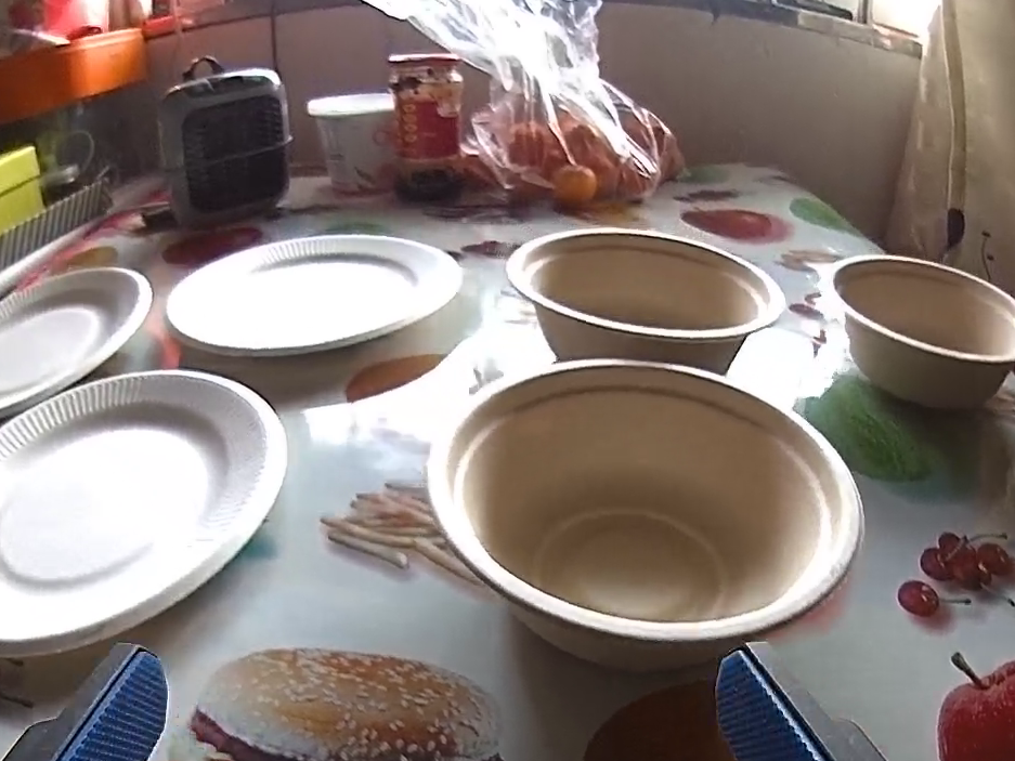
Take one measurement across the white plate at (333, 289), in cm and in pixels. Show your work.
Actual size ≈ 17.4 cm
Opposite edges: (166, 316), (461, 271)
Size in pixels = √((461 - 166)² + (316 - 271)²) = 298 px
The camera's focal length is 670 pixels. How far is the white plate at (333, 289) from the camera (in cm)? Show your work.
Distance = focal length × actual size / size in pixels = 670 × 17.4 / 298 = 39.1 cm
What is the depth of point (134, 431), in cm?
29.3
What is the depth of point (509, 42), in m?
0.54
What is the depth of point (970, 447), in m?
0.25
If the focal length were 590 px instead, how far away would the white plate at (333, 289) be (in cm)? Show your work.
Distance = focal length × actual size / size in pixels = 590 × 17.4 / 298 = 34.4 cm
